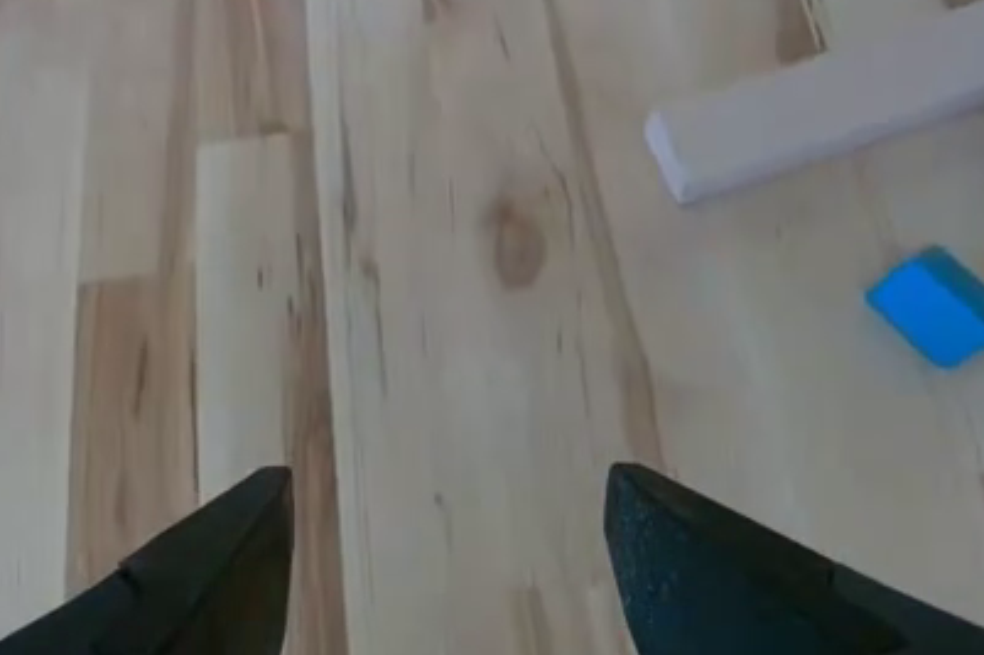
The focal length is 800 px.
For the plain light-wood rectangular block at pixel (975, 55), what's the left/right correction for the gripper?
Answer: 17.7 centimeters right, more or less.
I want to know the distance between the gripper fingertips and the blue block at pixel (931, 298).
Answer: The gap is 18.9 centimeters.
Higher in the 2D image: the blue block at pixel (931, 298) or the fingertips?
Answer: The blue block at pixel (931, 298) is higher in the 2D image.
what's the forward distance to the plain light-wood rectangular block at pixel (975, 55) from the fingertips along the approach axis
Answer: Roughly 17.5 centimeters ahead of the tips.
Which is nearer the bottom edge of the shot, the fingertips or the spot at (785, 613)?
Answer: The spot at (785, 613) is closer to the bottom edge than the fingertips.
